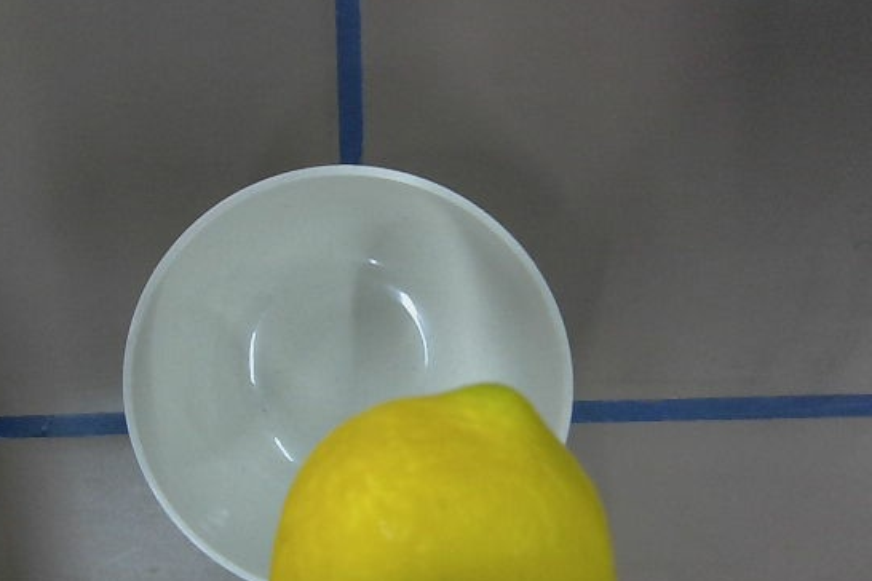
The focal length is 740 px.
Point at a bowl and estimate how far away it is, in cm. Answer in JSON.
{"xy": [331, 292], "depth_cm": 31.6}
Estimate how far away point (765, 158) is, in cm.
30.2
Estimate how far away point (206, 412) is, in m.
0.293
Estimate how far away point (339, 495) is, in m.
0.146
